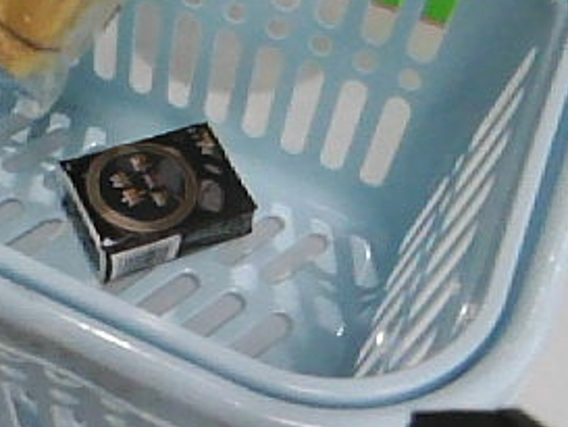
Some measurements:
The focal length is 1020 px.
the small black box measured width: 7.4 cm
